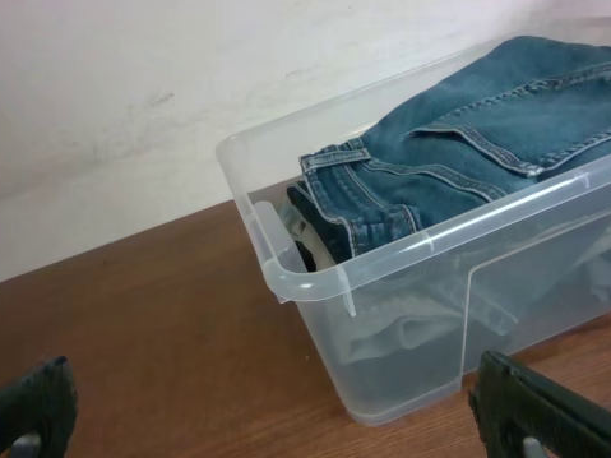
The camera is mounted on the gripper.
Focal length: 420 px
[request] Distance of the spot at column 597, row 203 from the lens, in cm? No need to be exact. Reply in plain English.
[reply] The spot at column 597, row 203 lies at roughly 23 cm from the camera.
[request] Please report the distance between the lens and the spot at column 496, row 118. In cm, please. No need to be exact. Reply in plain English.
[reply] Along the camera's viewing axis, the spot at column 496, row 118 is 33 cm out.
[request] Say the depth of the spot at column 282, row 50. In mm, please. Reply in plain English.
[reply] The range from the camera to the spot at column 282, row 50 is 553 mm.
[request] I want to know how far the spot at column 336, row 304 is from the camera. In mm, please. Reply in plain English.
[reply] The spot at column 336, row 304 sits 194 mm from the camera.
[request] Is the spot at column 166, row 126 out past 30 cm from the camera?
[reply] yep
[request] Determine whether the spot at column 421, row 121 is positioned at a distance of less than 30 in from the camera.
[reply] yep
